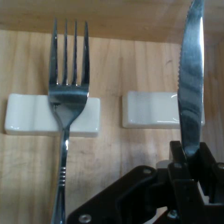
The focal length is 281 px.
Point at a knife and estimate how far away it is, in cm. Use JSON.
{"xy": [192, 89], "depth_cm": 16.3}
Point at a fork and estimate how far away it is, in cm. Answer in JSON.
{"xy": [67, 107], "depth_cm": 23.7}
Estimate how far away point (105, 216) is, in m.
0.102
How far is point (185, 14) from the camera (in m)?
0.256
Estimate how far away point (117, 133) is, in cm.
26.4
